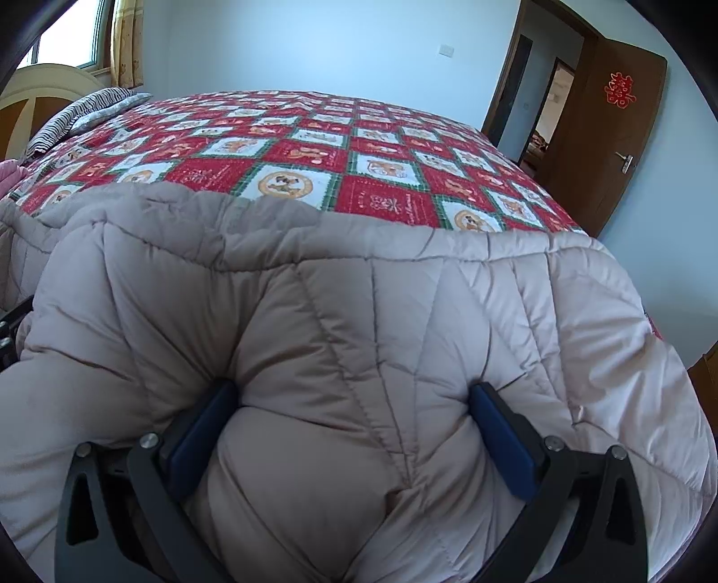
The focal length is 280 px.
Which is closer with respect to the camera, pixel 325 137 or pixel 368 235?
pixel 368 235

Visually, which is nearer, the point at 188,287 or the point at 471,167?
the point at 188,287

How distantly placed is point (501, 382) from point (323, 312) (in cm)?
8.2

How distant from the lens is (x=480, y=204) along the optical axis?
0.285 metres

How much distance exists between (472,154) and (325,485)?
581 mm

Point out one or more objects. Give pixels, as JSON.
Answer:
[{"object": "open brown door", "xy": [619, 134]}]

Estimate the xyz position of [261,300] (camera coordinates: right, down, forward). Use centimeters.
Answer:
(-3.5, -0.2, 10.5)

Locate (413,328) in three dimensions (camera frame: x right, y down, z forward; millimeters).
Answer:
(23, 8, 101)

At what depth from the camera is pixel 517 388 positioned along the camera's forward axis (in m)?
0.102

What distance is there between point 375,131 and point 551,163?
226.0 centimetres

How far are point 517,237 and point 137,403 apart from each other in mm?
207

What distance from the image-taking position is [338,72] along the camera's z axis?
130.6 centimetres

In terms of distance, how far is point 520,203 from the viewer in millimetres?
331

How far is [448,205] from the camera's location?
0.262 m

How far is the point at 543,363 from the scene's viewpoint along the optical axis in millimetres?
112

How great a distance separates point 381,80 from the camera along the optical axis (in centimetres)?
134.7

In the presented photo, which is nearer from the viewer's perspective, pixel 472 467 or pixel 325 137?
pixel 472 467

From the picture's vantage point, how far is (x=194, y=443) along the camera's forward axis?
6.5 cm
